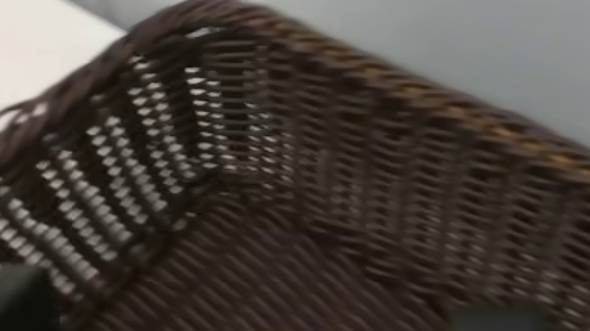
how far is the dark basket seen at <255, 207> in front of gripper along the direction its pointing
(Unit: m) Approx. 0.316 meters.
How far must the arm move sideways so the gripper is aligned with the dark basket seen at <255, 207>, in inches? 2.0 inches to the left to line up with the dark basket seen at <255, 207>.
